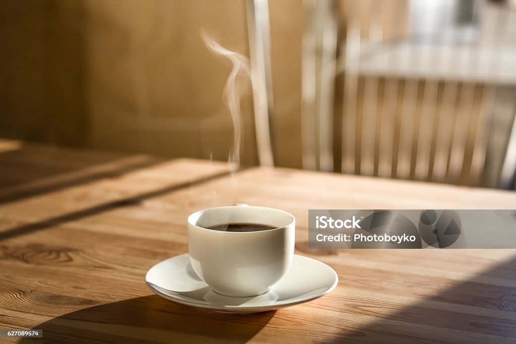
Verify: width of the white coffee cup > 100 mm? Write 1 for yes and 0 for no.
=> 0
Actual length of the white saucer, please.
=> 148 mm
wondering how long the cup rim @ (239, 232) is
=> 86 mm
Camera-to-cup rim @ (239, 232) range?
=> 632 mm
